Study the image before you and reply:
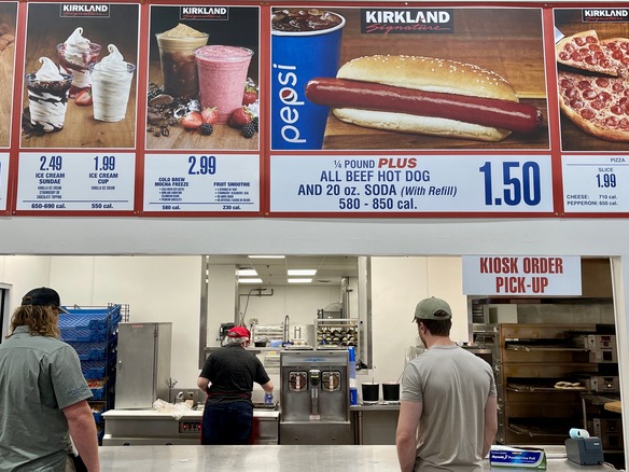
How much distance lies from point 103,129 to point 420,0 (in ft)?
6.42

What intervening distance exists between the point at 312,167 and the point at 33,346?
162 cm

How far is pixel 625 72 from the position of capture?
334 centimetres

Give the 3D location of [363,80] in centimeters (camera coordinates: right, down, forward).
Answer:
(28, -88, 332)

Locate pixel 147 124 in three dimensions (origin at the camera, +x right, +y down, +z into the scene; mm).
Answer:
(-923, -615, 3250)

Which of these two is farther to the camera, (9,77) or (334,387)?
(334,387)

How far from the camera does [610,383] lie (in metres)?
5.81

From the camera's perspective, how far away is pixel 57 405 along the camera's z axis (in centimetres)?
243

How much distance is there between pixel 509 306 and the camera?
21.5 feet

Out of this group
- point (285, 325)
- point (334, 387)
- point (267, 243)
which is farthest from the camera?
point (285, 325)

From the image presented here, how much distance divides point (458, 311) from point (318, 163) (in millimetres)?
4020

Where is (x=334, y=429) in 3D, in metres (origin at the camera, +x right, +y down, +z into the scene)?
(0.19, 1.81, 5.51)

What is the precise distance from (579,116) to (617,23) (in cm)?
64

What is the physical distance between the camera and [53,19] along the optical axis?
11.0 feet

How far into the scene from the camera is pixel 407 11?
11.2ft

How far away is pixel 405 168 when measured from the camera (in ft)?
10.6

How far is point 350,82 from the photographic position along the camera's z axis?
10.9ft

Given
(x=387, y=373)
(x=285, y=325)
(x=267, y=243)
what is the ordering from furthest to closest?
(x=285, y=325) > (x=387, y=373) > (x=267, y=243)

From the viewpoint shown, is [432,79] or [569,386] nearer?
[432,79]

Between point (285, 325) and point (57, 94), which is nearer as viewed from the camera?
point (57, 94)

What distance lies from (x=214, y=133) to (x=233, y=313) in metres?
6.79

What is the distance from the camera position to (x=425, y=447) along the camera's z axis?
242 cm

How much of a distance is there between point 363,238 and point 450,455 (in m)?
1.24
